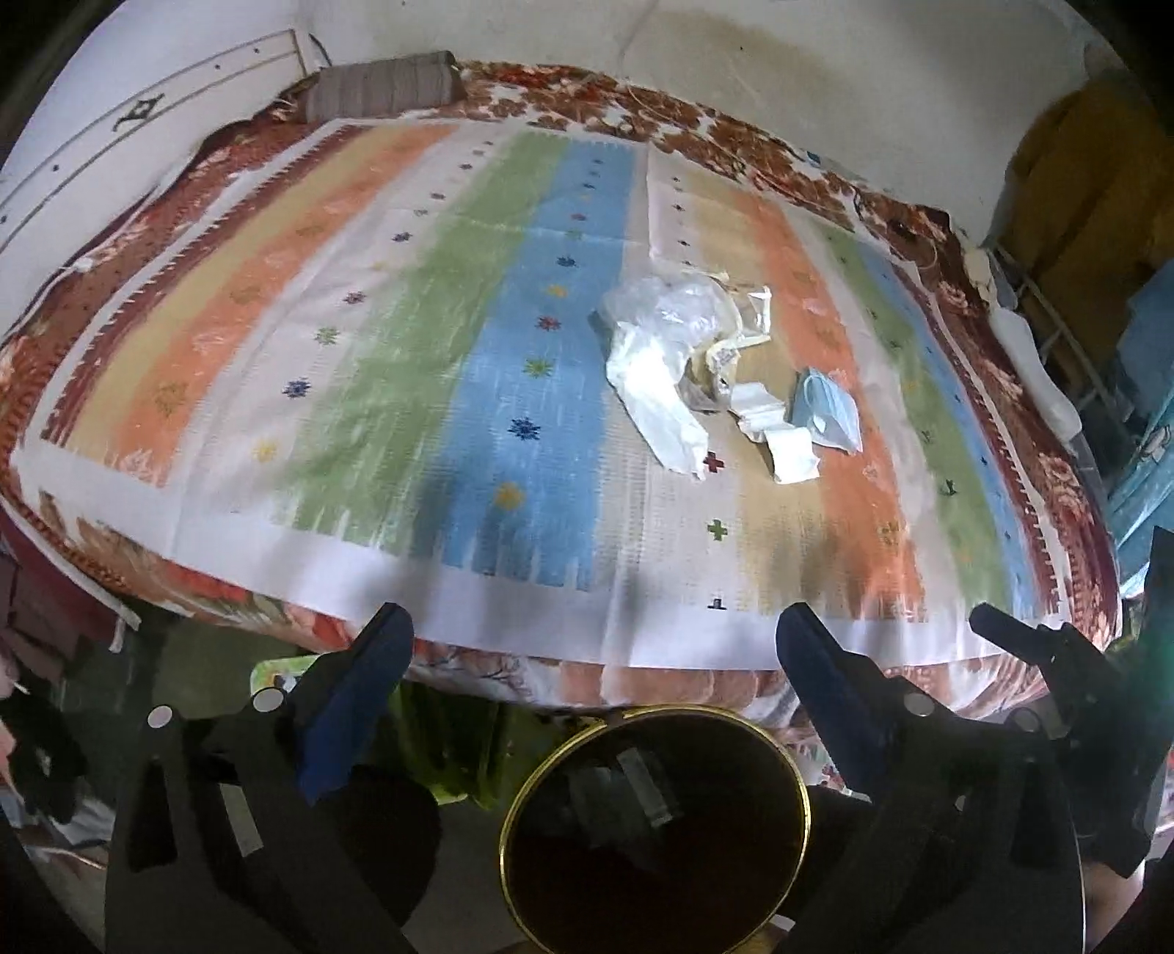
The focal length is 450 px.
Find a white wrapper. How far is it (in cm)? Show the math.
Location: (661, 412)
Opposite edges: (617, 324), (691, 476)
Span in pixels = sqrt((691 - 617)**2 + (476 - 324)**2) = 169 px
Actual span ~ 12.8 cm
Distance = focal length * actual span / span in pixels = 450 * 12.8 / 169 = 34.1 cm
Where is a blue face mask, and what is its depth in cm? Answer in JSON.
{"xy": [830, 419], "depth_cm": 35.9}
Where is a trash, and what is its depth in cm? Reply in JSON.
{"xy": [705, 368], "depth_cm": 35.6}
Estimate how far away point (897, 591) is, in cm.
32.5
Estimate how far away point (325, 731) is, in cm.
6.3
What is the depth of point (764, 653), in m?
0.283
